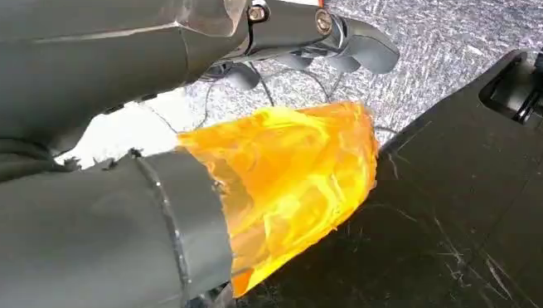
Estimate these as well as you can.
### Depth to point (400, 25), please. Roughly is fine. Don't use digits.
Six hundred thirty-eight millimetres

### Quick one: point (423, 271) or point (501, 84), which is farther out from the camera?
Point (501, 84)

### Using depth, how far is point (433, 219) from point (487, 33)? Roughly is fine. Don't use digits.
Five hundred sixty millimetres

